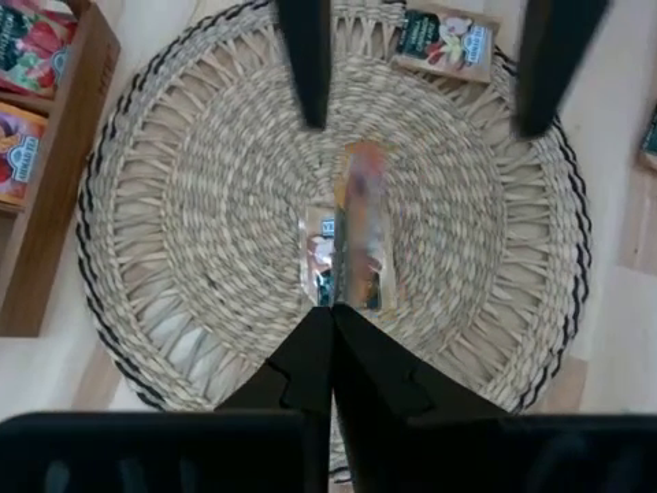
1. please estimate depth for the spot at pixel (216,115)
(Unit: centimetres)
33.7 cm.
2. the camera and the spot at pixel (36,336) more than 60 cm apart? True or false?
False.
3. Could you estimate how far the spot at pixel (602,437) is from the camera (centimetres)?
3.7 cm.
4. At what distance from the camera does the spot at pixel (182,321) appear (centimetres)?
30.4 cm.
5. distance camera the spot at pixel (252,336)
(Unit: centimetres)
30.5 cm.
6. Between the spot at pixel (216,115) and the spot at pixel (36,336), how far is it (centimetres)?
20.8 cm.
